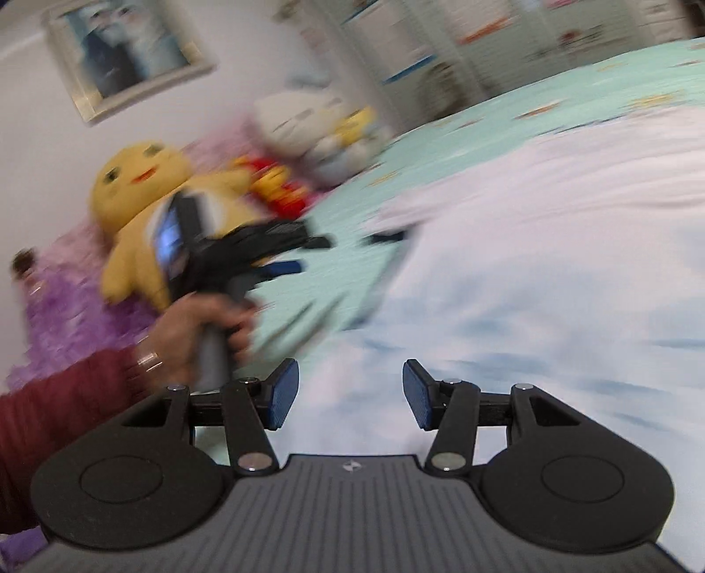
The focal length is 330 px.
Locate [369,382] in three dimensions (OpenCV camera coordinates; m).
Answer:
(0.011, 0.076, 0.262)

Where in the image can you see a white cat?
(308, 137)

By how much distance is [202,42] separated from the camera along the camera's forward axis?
1.409 meters

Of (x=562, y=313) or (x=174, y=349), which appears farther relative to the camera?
(x=174, y=349)

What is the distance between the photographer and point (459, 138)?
0.857 meters

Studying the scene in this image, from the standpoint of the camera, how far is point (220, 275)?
10.62 inches

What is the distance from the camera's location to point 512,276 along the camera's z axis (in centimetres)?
27.2

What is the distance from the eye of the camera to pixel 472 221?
0.395 metres

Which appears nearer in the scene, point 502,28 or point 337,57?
point 502,28

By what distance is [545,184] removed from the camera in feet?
1.212

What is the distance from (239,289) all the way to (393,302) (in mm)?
157

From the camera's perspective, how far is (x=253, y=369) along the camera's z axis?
0.373 metres

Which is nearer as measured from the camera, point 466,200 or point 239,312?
point 239,312

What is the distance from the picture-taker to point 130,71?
1106 millimetres

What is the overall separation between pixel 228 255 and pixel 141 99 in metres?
1.585

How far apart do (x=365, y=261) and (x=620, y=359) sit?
13.99 inches

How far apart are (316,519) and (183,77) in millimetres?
1965

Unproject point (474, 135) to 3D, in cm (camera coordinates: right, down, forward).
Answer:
(32.7, -42.1, 79.1)
